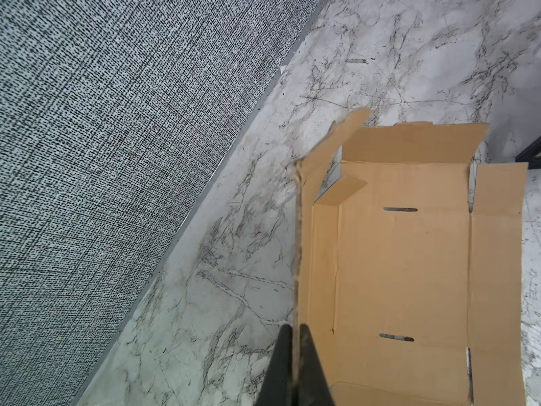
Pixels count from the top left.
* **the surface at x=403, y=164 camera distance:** 26.2 centimeters
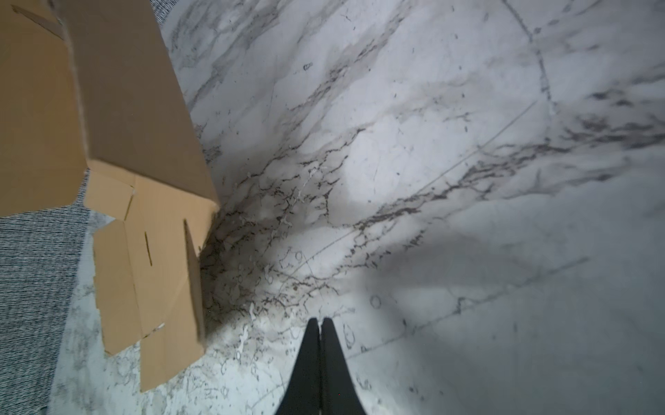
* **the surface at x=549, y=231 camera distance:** 8.1 centimeters
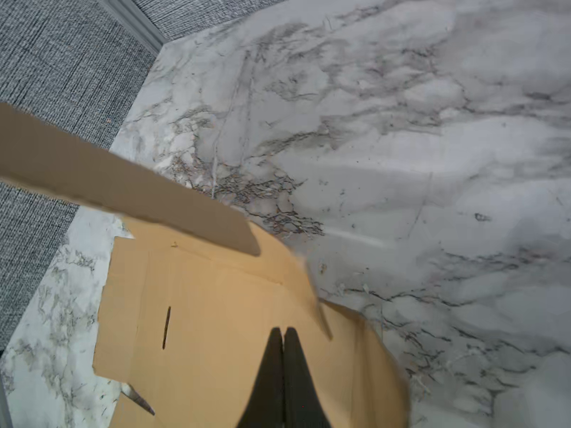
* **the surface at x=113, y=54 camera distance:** 57.7 centimeters
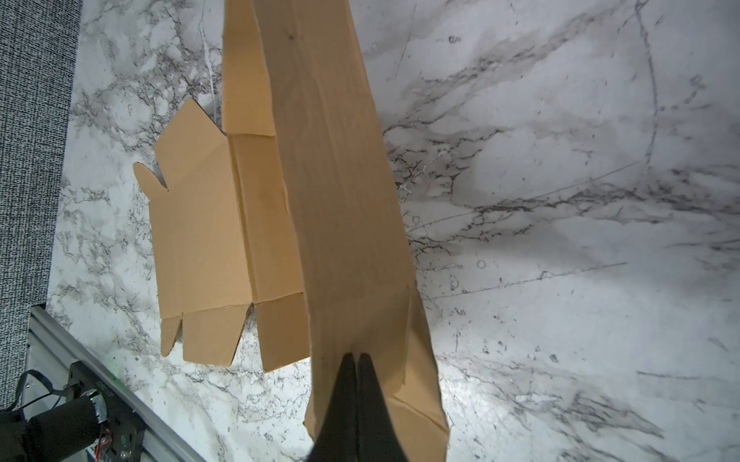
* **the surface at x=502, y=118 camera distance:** 17.8 centimeters
